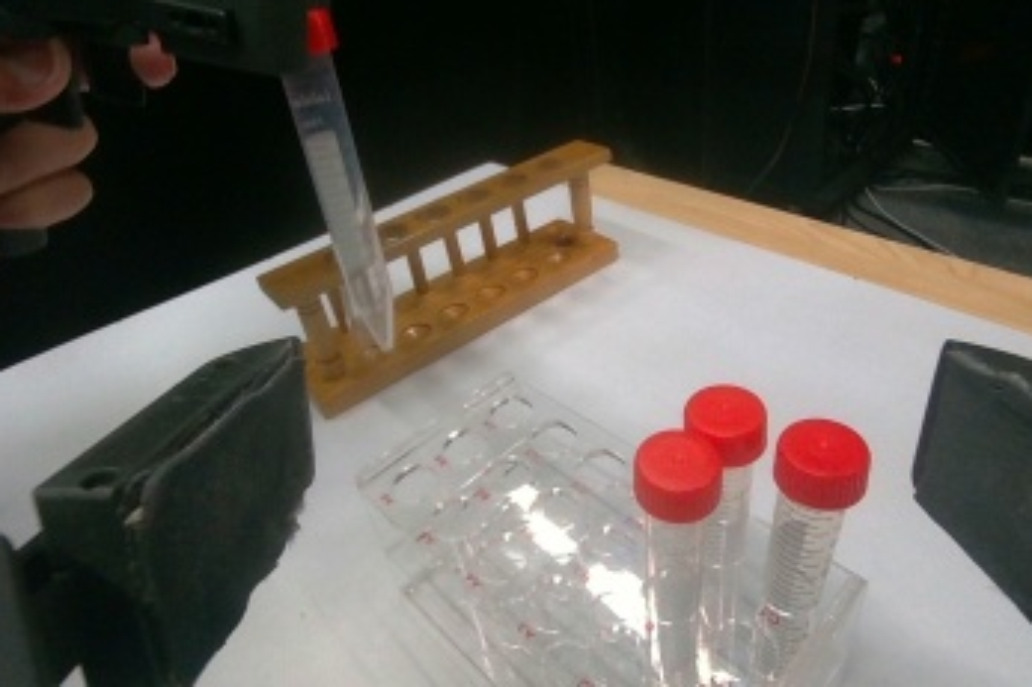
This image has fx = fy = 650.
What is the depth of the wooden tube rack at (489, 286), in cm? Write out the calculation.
Real span ≈ 8.8 cm
Edge pixels: (427, 206), (486, 330)
Span in the image = √((486 - 427)² + (330 - 206)²) = 137 px
Distance from the camera = focal length · real span / span in the image = 650 · 8.8 / 137 = 41.8 cm
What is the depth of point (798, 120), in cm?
149.6
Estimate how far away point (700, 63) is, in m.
1.539
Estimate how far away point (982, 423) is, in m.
0.073
